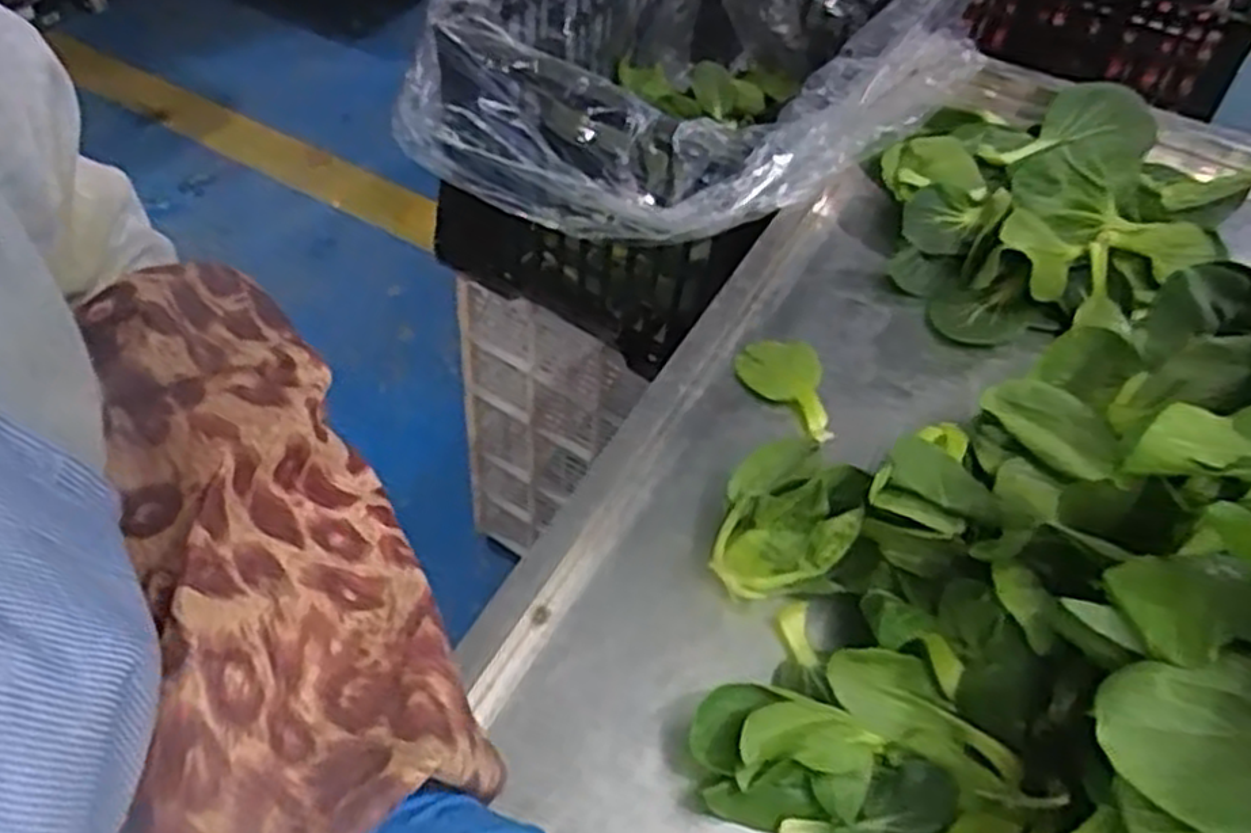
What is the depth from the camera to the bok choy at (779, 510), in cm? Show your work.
Edges: (789, 438), (789, 596)
Real size parallel to the image plane ≈ 8.1 cm
Size in the image = 596 − 438 = 158 px
Focal length ≈ 970 px
Distance = focal length × real size / size in the image = 970 × 8.1 / 158 = 49.7 cm
